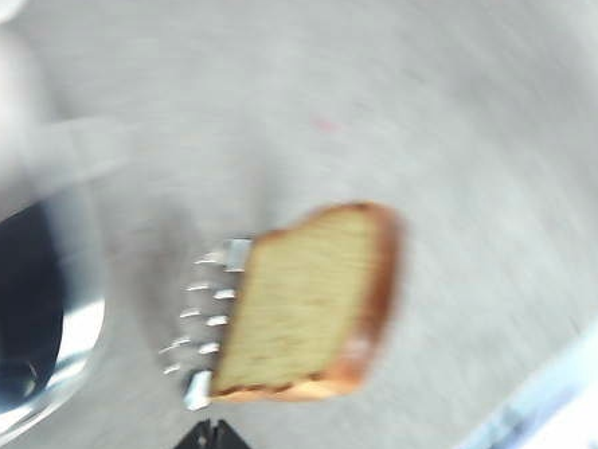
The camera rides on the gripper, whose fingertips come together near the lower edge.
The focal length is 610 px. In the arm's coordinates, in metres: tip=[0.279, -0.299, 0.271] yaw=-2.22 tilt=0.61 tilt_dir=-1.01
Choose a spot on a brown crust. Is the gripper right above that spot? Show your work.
Brown crust: pixel (343, 375)
Going straight down, the gripper lands at: (113, 446)
Offset right in the picture ≈ 0.095 m
Offset up in the picture ≈ 0.031 m
Picture right, in the arm's axes = (cos(yaw), sin(yaw)) = (cos(-2.22), sin(-2.22)) = (-0.605, -0.797)
Picture up, in the arm's axes = (-sin(yaw), cos(yaw)) = (0.797, -0.605)
Move = offset right · picture right + offset up · picture up = 0.095 · (-0.605, -0.797) + 0.031 · (0.797, -0.605) = (-0.033, -0.094) m
Target = tip + move = (0.279, -0.299) + (-0.033, -0.094) = (0.246, -0.393) m
Length of the move = √((-0.033)² + (-0.094)²) = 0.100 m
Lined up (within 0.02 m)? 0.100 ≥ 0.02, so no
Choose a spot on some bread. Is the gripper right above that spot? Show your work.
Bread: pixel (340, 305)
Going straight down, the gripper lands at: (113, 446)
Offset right in the picture ≈ 0.097 m
Offset up in the picture ≈ 0.065 m
Picture right, in the arm's axes = (cos(yaw), sin(yaw)) = (cos(-2.22), sin(-2.22)) = (-0.605, -0.797)
Picture up, in the arm's axes = (-sin(yaw), cos(yaw)) = (0.797, -0.605)
Move = offset right · picture right + offset up · picture up = 0.097 · (-0.605, -0.797) + 0.065 · (0.797, -0.605) = (-0.007, -0.117) m
Target = tip + move = (0.279, -0.299) + (-0.007, -0.117) = (0.272, -0.416) m
Length of the move = √((-0.007)² + (-0.117)²) = 0.117 m
Lined up (within 0.02 m)? 0.117 ≥ 0.02, so no
